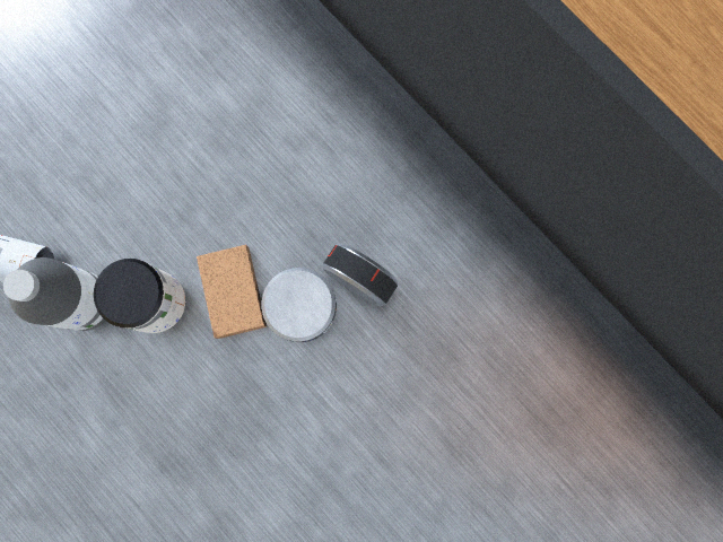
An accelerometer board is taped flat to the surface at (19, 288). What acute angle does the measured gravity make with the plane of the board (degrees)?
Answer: 90 degrees.
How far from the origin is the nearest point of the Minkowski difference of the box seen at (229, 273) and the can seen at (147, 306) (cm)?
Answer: 2.6 cm.
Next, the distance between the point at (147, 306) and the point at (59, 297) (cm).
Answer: 8.7 cm.
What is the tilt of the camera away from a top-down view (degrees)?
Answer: 7 degrees.
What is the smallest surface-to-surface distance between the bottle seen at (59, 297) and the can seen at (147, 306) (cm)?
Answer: 1.3 cm.
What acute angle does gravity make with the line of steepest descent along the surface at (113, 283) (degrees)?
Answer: 90 degrees.
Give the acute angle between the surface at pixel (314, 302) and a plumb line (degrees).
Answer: 90 degrees.
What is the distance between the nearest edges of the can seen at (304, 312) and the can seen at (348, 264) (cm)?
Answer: 0.6 cm.
